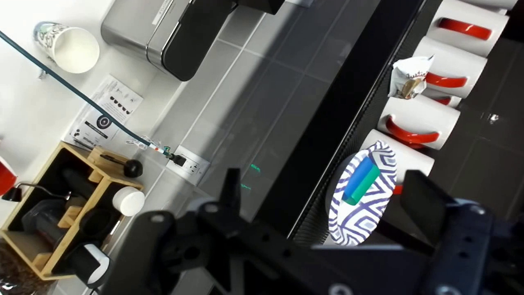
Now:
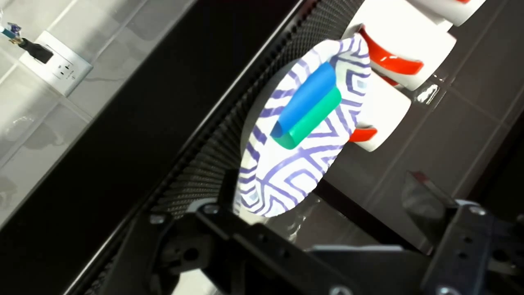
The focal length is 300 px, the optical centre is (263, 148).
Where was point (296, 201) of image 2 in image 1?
[364, 237]
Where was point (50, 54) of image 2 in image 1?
[185, 159]
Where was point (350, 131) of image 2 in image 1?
[392, 188]
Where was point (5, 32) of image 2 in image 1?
[164, 152]
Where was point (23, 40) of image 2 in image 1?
[172, 154]
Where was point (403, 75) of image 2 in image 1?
[426, 143]
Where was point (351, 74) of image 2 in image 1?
[383, 156]
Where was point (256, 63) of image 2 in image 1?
[329, 168]
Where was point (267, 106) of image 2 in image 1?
[337, 187]
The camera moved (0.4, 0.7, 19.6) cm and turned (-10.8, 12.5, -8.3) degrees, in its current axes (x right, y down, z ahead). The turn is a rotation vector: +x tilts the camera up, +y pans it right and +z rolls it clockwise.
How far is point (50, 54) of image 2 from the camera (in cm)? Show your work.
Match in image 1: (185, 159)
Lens distortion: small
Corrected for the turn = (185, 159) rotated by (10.8, -12.5, 8.3) degrees = (111, 83)
Parallax in x = 111 - 50 = 61 px
Pixels from centre = 111 - 263 = -152 px
Depth = (focal length * move right - pixels from centre * move ahead) / parallax = (300 * 0.4 - (-152) * 19.6) / 61 = (120 - (-2979.2)) / 61 = 3099.2 / 61 = 50.8 cm
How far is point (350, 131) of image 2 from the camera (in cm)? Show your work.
Match in image 1: (392, 188)
Lens distortion: small
Corrected for the turn = (392, 188) rotated by (10.8, -12.5, 8.3) degrees = (317, 143)
Parallax in x = 317 - 350 = -33 px
Pixels from centre = 317 - 263 = 54 px
Depth = (focal length * move right - pixels from centre * move ahead) / parallax = (300 * 0.4 - 54 * 19.6) / (-33) = (120 - 1058.4) / (-33) = -938.4 / (-33) = 28.4 cm
